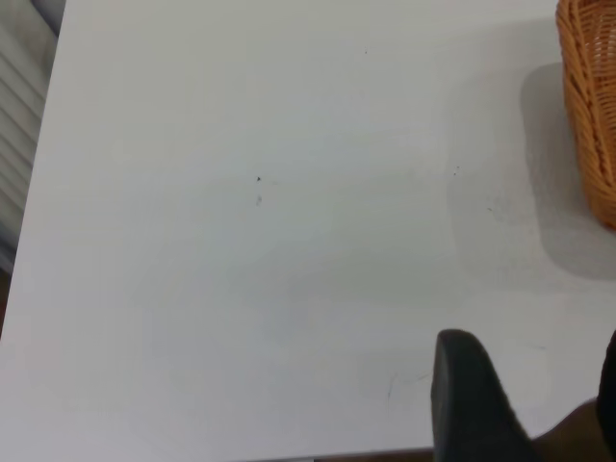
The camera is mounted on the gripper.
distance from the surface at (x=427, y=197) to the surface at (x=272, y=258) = 136 millimeters
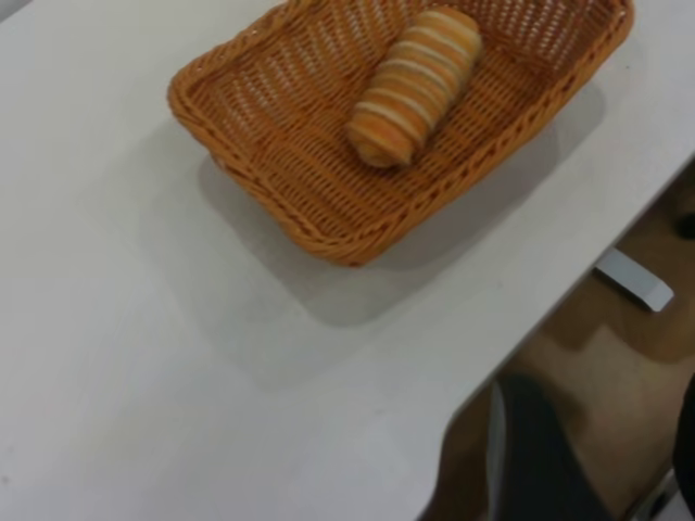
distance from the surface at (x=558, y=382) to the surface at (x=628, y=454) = 177 millimeters
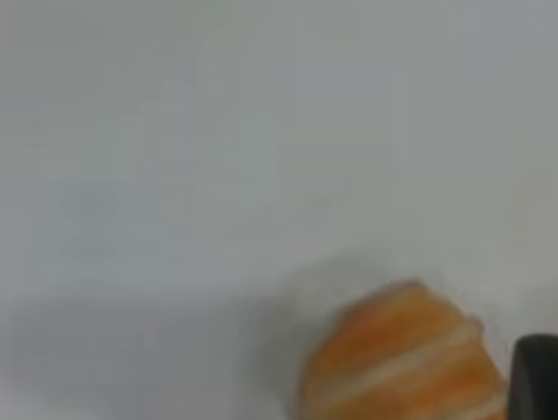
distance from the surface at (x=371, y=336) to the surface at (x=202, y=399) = 63 millimeters
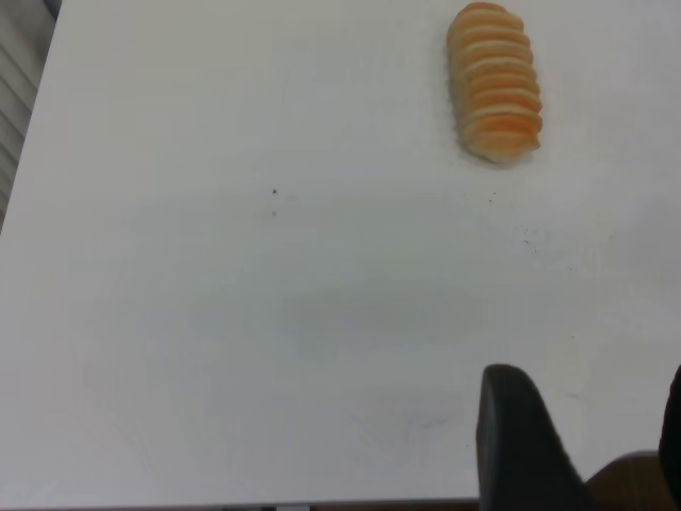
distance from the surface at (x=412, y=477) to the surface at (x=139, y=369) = 197 millimeters
